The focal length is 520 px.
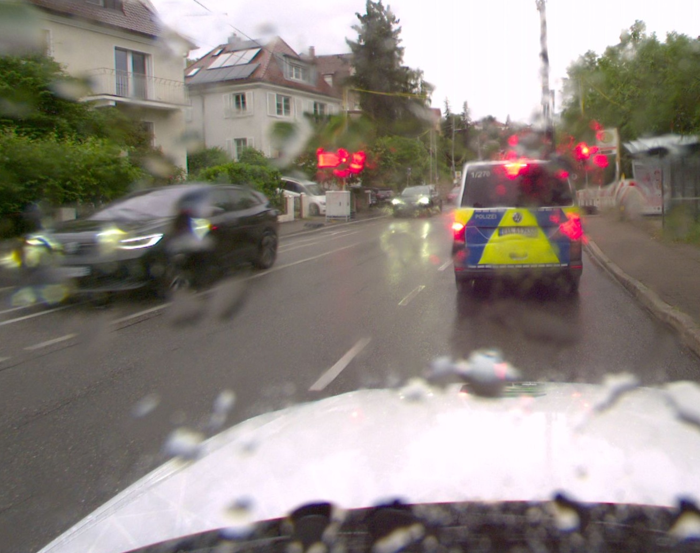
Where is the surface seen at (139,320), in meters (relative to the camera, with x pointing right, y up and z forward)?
(-2.35, -0.43, 7.29)

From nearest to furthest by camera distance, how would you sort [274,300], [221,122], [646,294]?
1. [646,294]
2. [274,300]
3. [221,122]

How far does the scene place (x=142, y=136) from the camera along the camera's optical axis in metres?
23.6

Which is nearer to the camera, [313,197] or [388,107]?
[313,197]

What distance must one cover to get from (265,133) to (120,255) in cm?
2978

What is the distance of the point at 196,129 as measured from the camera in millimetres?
39285

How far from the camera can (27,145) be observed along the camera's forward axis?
518 inches

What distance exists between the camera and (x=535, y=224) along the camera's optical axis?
6.68 m

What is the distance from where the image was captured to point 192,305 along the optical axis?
8.00 metres

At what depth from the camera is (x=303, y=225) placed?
21969mm

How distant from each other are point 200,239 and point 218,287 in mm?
796

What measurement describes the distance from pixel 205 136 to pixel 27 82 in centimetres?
2333

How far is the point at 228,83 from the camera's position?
120 ft

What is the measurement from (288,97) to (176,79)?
42.5ft

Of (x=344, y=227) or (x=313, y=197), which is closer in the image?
(x=344, y=227)

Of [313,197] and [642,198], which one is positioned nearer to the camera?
[642,198]

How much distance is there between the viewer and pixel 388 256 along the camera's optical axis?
12005 mm

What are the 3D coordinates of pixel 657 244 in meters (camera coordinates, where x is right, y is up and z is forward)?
(6.95, 0.59, 10.61)

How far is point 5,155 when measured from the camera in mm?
12304

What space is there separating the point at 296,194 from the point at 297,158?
6.41 meters

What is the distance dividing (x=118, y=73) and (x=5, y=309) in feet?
57.6

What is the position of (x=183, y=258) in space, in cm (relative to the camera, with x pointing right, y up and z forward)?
(-225, 33, 851)

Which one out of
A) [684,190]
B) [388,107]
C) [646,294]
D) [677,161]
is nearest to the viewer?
[646,294]
